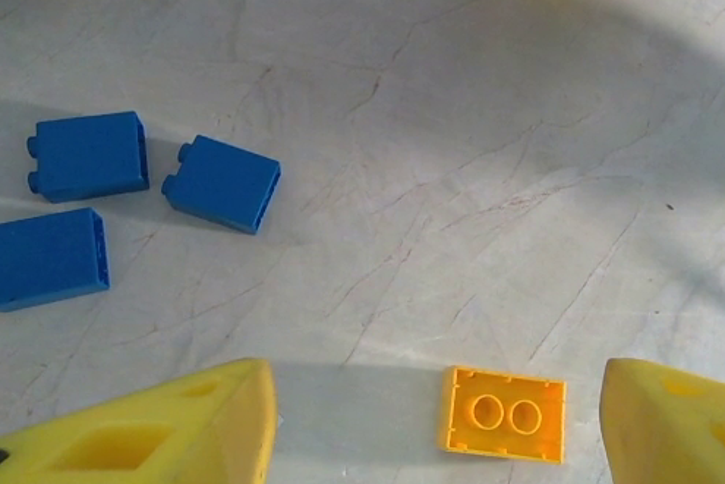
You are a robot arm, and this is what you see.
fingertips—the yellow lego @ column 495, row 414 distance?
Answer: 152 mm
